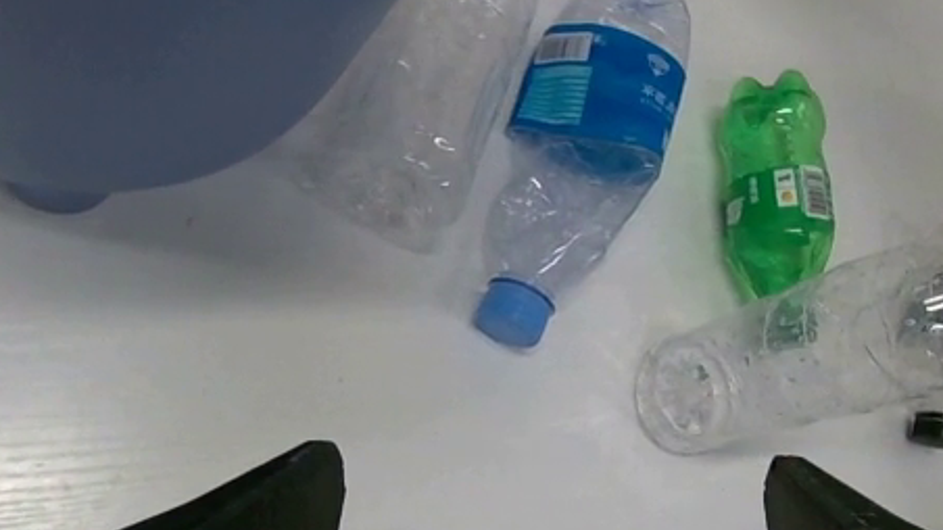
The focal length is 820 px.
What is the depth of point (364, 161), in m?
0.37
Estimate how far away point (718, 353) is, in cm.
37.9
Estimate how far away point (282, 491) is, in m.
0.12
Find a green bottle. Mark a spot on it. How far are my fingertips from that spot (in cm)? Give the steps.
Where the fingertips would meet: pixel (548, 464), depth: about 14.9 cm
Green bottle: pixel (779, 197), depth: about 44.9 cm
Forward = object depth - fingertip depth = 44.9 - 14.9 = 30.0 cm
Right of the fingertips: about 11.4 cm
Down from the fingertips: about -11.3 cm
Distance = sqrt(forward^2 + right^2 + down^2) = sqrt(30.0^2 + 11.4^2 + (-11.3)^2) = 34.0 cm
